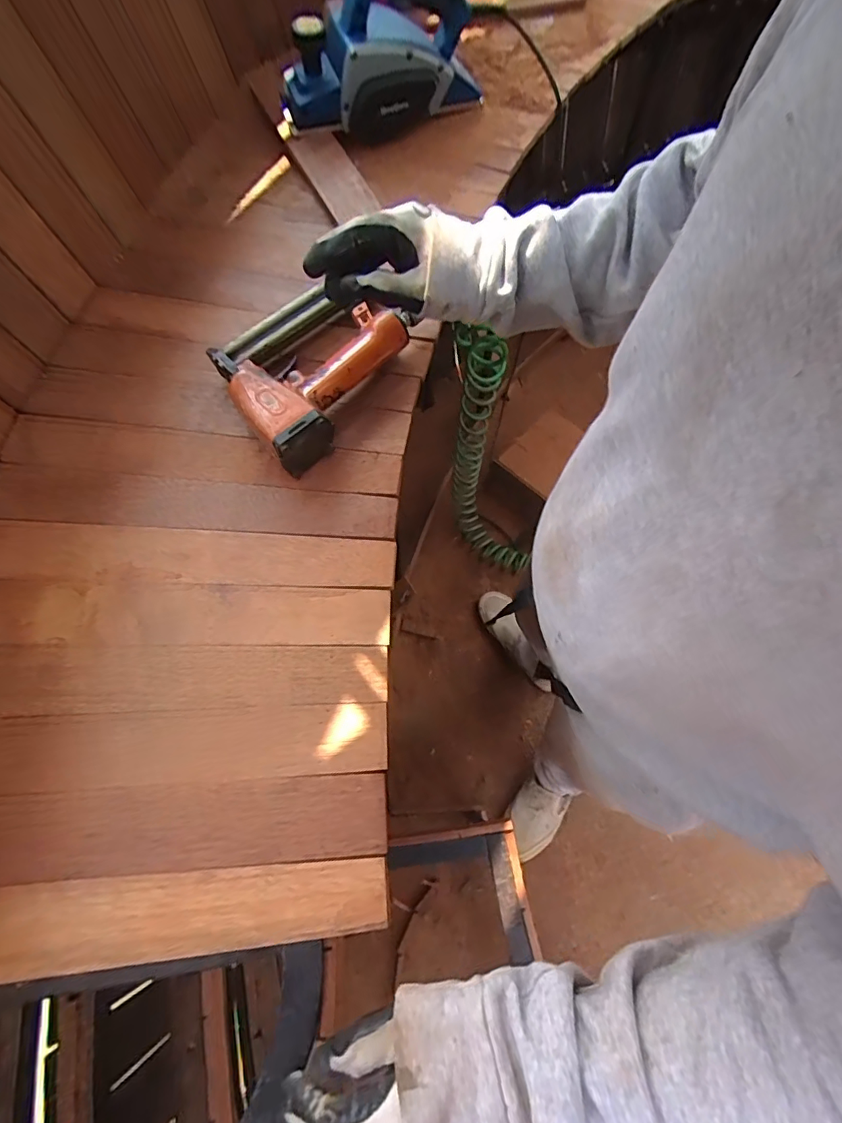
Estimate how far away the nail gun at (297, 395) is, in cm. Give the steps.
Endpoints: (255, 433), (408, 314)
True size ≈ 20.3 cm
Apparent size = √((408 - 255)² + (433 - 314)²) = 194 px
Focal length ≈ 510 px
Distance = focal length · true size / apparent size = 510 · 20.3 / 194 = 53.4 cm
